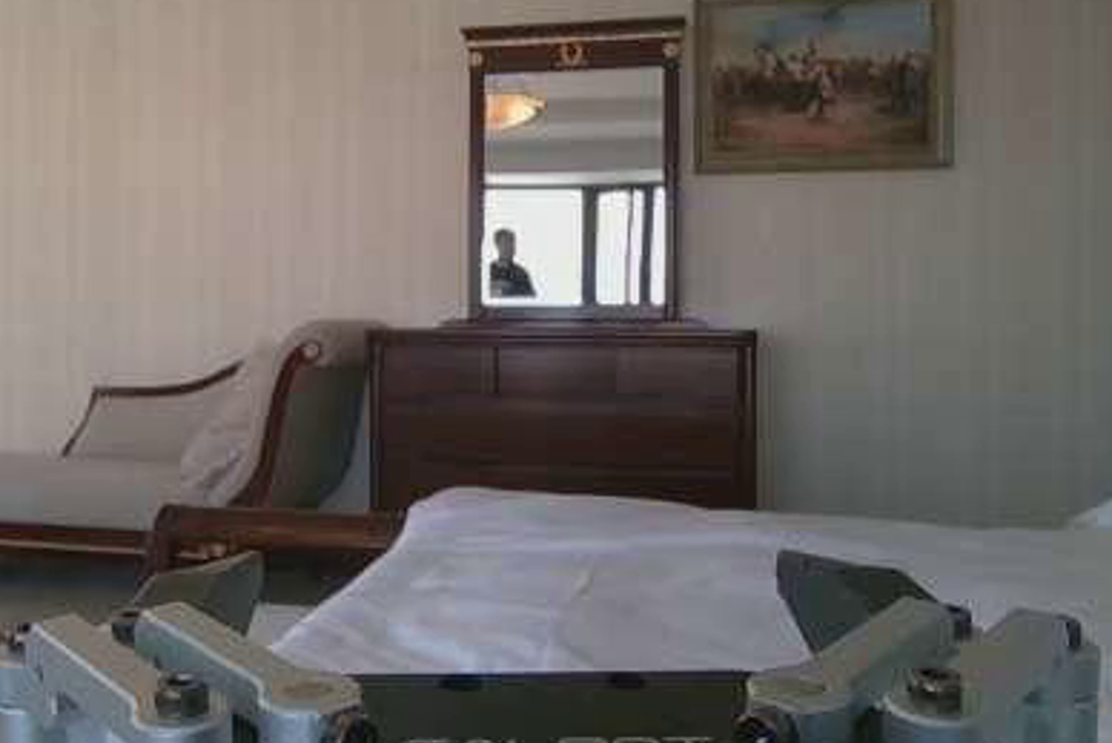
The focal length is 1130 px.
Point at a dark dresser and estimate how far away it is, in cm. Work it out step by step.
Location: (523, 403)
Opposite edges: (373, 416), (754, 413)
Apparent size = sqrt((754 - 373)**2 + (416 - 413)**2) = 381 px
Physical size ~ 113.5 cm
Distance = focal length * physical size / apparent size = 1130 * 113.5 / 381 = 336.6 cm
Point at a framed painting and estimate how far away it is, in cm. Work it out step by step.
Location: (829, 73)
Opposite edges: (697, 78), (949, 72)
Apparent size = sqrt((949 - 697)**2 + (78 - 72)**2) = 252 px
Physical size ~ 78.7 cm
Distance = focal length * physical size / apparent size = 1130 * 78.7 / 252 = 352.9 cm
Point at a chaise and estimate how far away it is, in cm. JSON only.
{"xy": [256, 431], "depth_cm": 330.4}
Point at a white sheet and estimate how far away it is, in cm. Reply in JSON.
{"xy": [497, 580], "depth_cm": 132.2}
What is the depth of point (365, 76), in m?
3.983
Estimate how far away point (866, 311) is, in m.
3.628
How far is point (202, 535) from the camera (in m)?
1.979
